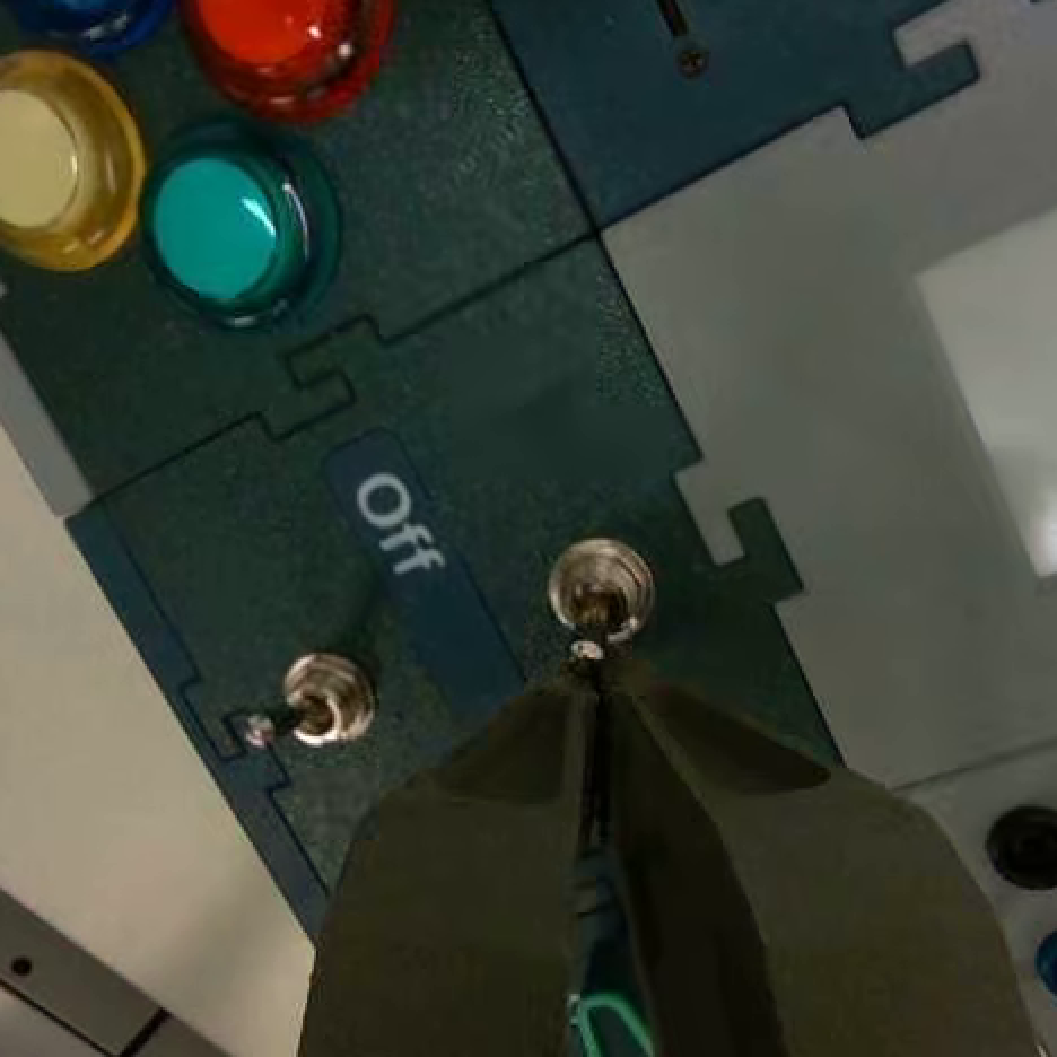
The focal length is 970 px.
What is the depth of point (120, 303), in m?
0.159
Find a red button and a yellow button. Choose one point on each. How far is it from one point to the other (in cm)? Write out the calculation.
Red button: pixel (285, 21), depth ≈ 13.3 cm
Yellow button: pixel (48, 159), depth ≈ 14.6 cm
Offset across the image ≈ 4.2 cm
Depth offset = 14.6 − 13.3 = 1.3 cm
Straight-line distance = √(offset across the image² + depth offset²) = √(4.2² + 1.3²) = 4.4 cm
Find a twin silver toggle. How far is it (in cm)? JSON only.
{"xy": [321, 701], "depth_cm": 16.7}
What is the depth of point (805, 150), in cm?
13.2
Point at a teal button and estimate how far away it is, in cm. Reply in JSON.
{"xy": [229, 224], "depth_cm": 14.3}
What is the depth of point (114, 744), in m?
0.294
